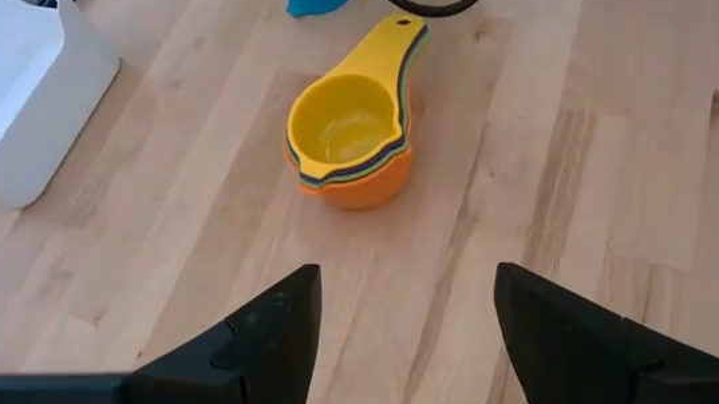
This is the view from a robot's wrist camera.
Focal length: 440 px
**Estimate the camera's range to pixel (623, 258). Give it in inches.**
10.1 in.

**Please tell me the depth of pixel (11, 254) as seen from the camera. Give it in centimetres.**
37.5 cm.

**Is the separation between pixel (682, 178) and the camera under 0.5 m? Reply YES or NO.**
YES.

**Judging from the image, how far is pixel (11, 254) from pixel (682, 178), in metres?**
0.519 m.

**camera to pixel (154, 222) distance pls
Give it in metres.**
0.353 m.

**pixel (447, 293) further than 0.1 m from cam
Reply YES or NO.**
YES.

